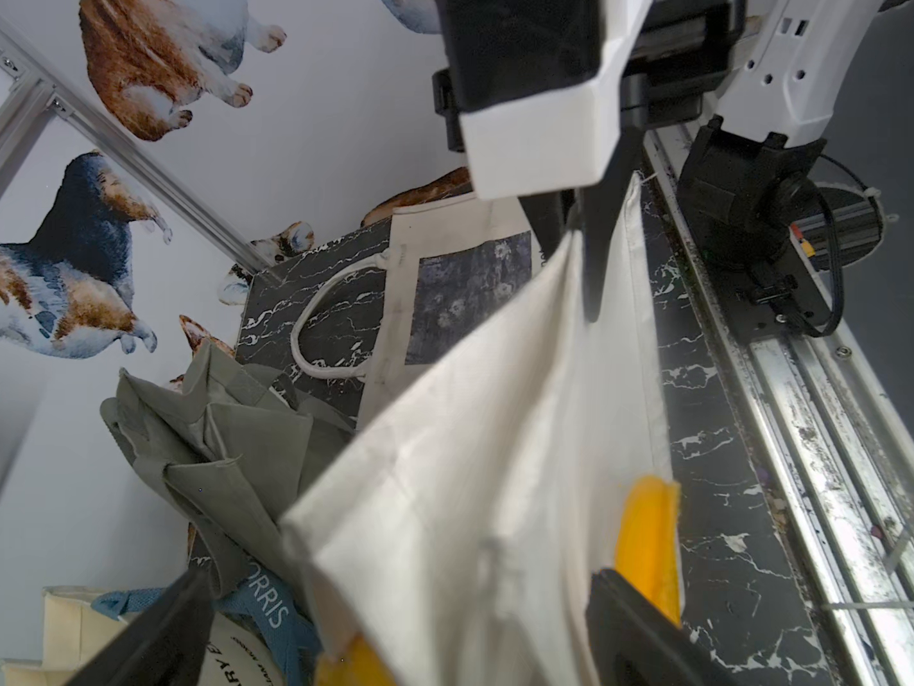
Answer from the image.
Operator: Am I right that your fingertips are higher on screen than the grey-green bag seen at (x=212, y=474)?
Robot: No.
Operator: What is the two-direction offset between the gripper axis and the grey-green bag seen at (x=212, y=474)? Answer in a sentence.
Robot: It's 13.2 cm left and 12.1 cm down.
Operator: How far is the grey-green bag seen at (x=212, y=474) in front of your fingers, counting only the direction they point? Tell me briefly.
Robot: Looks like 16.9 cm.
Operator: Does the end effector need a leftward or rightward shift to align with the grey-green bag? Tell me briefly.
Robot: Hmm, left.
